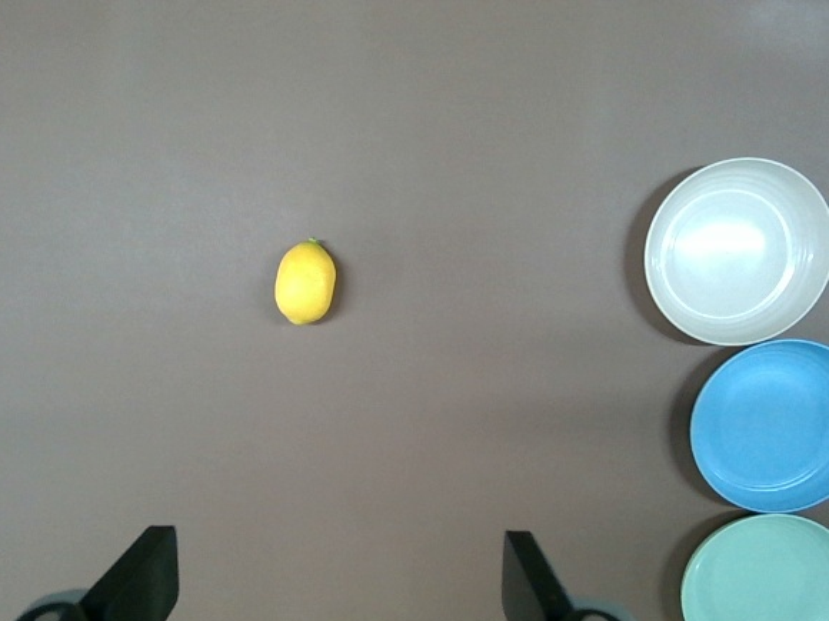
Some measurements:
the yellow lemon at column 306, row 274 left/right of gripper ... Left.
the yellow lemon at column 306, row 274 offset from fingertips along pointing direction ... 42.0 cm.
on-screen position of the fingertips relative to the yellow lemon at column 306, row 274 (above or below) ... Below.
